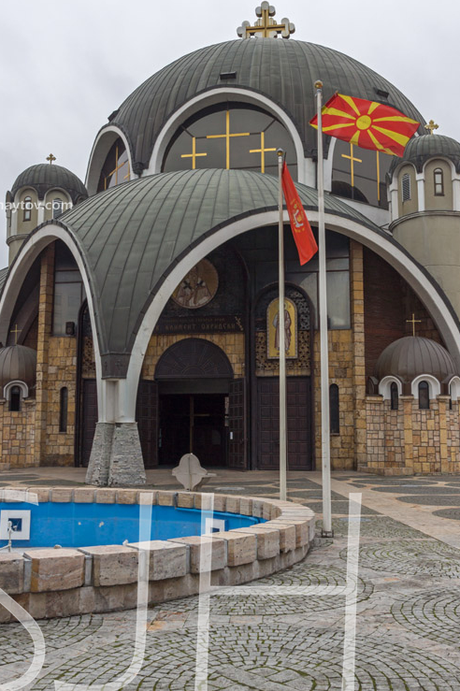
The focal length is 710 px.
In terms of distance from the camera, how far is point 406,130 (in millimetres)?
11401

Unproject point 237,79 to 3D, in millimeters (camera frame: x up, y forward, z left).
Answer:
(10652, 28464, -318)

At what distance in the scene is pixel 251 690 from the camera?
4.06 metres

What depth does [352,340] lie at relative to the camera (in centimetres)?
2279

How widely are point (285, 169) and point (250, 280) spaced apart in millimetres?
10815

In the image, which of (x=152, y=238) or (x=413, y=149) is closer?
(x=152, y=238)

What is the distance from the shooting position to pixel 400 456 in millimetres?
21161

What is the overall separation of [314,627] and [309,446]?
17452 mm

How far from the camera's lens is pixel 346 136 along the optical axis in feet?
36.2

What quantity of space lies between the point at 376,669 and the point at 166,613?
189cm

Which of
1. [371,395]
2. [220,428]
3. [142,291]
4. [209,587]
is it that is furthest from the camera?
[220,428]

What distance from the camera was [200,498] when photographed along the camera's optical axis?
1085cm

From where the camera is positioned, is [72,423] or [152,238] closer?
[152,238]

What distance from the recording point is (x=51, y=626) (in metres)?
5.34

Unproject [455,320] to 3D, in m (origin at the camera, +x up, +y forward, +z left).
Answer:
(0.80, 22.72, -7.16)

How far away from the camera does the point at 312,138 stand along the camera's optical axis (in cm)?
2713

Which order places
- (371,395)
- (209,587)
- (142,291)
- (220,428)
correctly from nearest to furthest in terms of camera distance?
(209,587)
(142,291)
(371,395)
(220,428)

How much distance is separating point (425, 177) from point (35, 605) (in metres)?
21.5

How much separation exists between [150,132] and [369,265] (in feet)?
35.9

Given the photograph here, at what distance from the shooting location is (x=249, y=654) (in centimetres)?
471

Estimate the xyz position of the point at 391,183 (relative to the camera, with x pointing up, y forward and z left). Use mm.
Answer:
(5668, 24977, -5647)

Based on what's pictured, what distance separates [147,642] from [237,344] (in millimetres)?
18194

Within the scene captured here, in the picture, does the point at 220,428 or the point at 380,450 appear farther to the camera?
the point at 220,428
